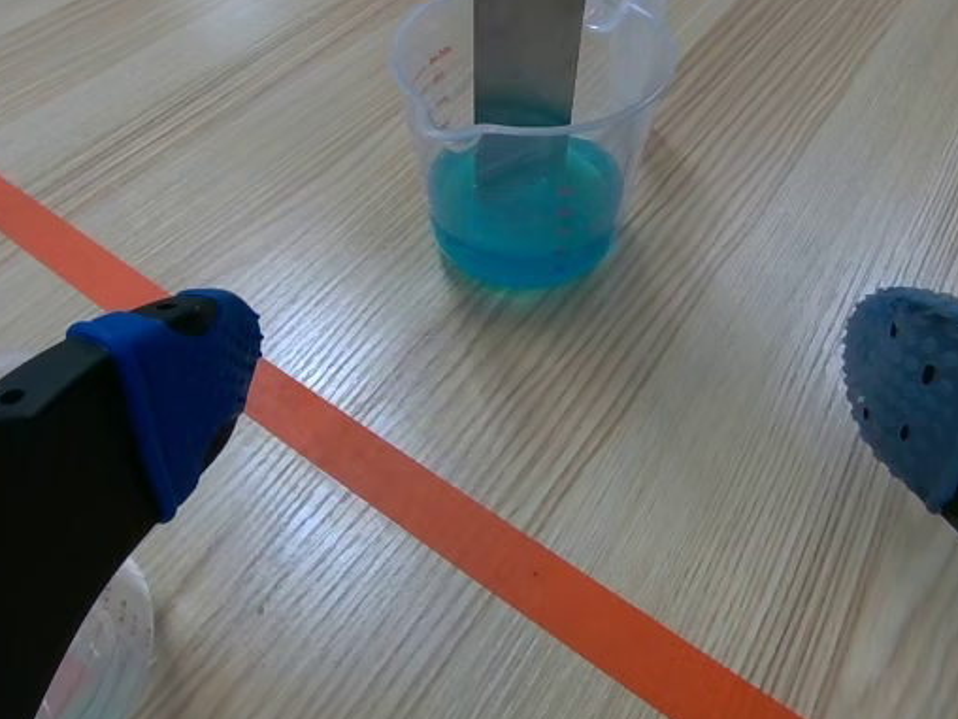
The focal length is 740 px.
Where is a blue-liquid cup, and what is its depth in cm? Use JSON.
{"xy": [528, 200], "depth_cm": 24.5}
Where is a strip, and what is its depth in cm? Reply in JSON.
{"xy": [587, 616], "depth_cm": 20.8}
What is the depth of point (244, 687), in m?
0.197
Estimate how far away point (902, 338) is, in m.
0.099
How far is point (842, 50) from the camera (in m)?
0.385
